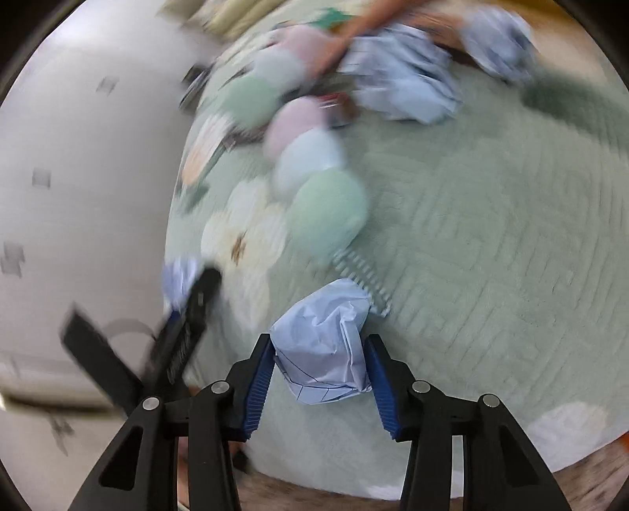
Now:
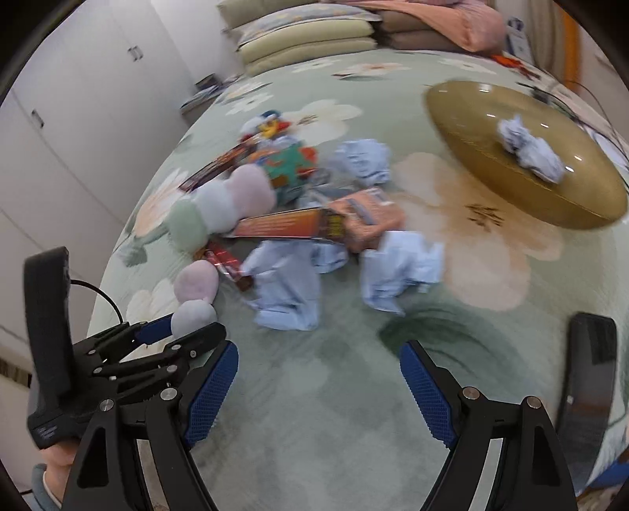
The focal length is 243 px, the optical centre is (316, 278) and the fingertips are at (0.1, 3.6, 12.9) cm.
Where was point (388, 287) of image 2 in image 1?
[502, 47]
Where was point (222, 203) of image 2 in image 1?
[284, 60]
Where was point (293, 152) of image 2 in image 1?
[334, 10]
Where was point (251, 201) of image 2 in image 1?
[315, 48]
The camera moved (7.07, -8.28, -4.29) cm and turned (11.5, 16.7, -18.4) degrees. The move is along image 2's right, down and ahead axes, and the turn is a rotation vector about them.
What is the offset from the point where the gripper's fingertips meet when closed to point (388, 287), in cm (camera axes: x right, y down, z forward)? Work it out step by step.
Match in image 1: (502, 47)
Lens distortion: too large to triangulate
Depth by eye: about 15.2 cm
Right of the camera: about 4.7 cm
Down from the camera: about 0.6 cm
Offset = (right, down, depth) - fingertips = (4.7, 0.6, 15.2) - (0.1, 3.6, 12.9) = (4.6, -3.0, 2.3) cm
Would closing now pinch that exact spot? no
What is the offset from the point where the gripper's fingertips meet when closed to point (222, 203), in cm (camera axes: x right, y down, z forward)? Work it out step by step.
Match in image 1: (284, 60)
Lens distortion: too large to triangulate
Depth by eye: about 20.1 cm
Right of the camera: about -8.5 cm
Down from the camera: about -6.7 cm
Offset = (right, down, depth) - fingertips = (-8.5, -6.7, 20.1) - (0.1, 3.6, 12.9) = (-8.6, -10.3, 7.2) cm
Would closing now pinch that exact spot? no
